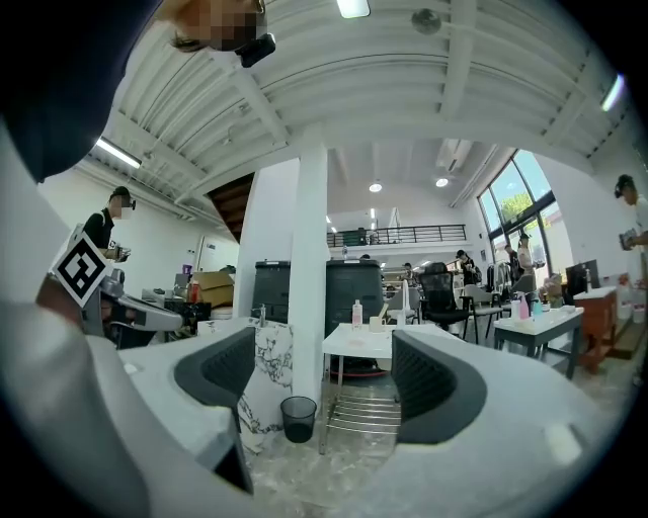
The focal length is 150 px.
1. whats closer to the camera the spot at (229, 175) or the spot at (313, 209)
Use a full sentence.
Of the spot at (313, 209) and the spot at (229, 175), the one nearer the lens is the spot at (313, 209).
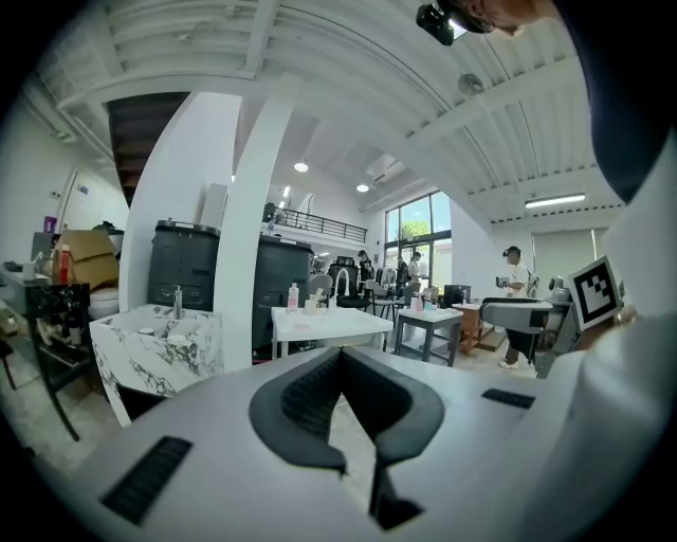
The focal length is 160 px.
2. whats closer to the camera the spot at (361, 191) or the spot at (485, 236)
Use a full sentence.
Of the spot at (485, 236) and the spot at (361, 191), the one nearer the lens is the spot at (485, 236).
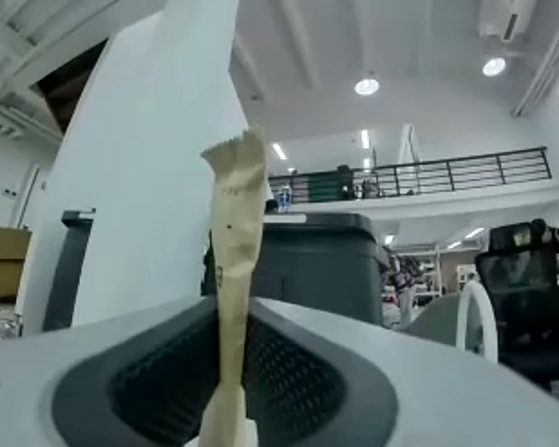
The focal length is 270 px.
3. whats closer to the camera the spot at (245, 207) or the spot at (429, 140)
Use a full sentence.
Of the spot at (429, 140) and the spot at (245, 207), the one nearer the lens is the spot at (245, 207).
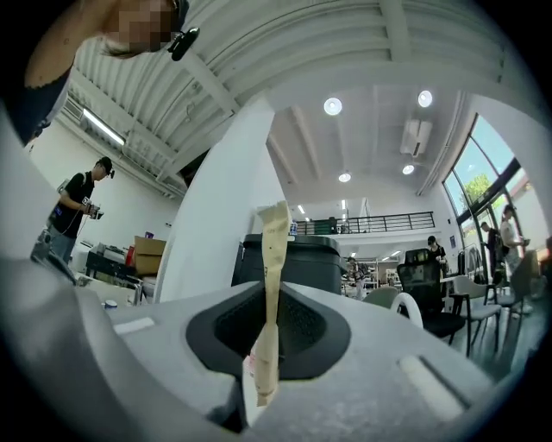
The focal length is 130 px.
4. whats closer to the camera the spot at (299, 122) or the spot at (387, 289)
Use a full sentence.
Of the spot at (387, 289) and the spot at (299, 122), the one nearer the lens is the spot at (387, 289).
